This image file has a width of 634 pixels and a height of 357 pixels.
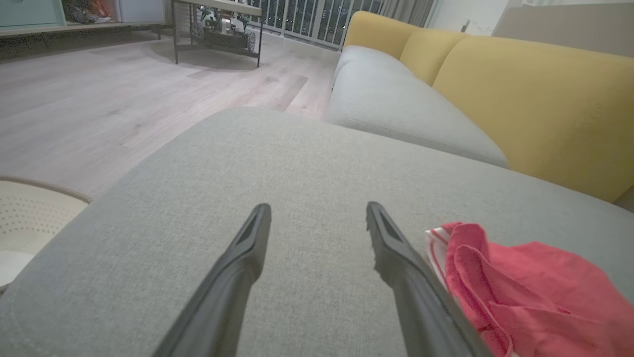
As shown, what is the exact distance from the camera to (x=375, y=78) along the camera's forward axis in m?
1.118

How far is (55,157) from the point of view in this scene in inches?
31.82

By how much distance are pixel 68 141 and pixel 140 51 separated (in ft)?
4.346

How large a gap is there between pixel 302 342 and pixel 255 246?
0.465 feet

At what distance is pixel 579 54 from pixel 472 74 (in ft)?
1.537

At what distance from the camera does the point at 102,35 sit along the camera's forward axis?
2.001 metres

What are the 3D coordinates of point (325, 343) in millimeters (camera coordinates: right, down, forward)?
(7, 130, 179)

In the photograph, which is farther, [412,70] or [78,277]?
[412,70]

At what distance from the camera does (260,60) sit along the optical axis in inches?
92.31

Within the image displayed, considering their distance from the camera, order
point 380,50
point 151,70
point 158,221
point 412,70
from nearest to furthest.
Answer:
point 158,221 → point 151,70 → point 412,70 → point 380,50

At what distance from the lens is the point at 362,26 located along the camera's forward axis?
2379 mm

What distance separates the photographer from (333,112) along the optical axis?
0.781 meters

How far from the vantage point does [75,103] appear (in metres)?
1.078

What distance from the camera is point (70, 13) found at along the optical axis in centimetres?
154.6

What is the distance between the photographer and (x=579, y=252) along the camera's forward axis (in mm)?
302

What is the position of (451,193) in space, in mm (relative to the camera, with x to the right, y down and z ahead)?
(199, 33, 350)

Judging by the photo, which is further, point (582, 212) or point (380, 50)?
point (380, 50)

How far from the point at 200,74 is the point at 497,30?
2032 mm

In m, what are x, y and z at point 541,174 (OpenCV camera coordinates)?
(0.650, 0.011, 0.673)

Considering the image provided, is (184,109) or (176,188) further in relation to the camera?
(184,109)

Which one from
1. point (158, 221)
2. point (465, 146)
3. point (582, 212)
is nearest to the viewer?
point (158, 221)

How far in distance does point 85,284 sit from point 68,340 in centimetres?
3.9

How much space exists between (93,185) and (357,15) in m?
2.531
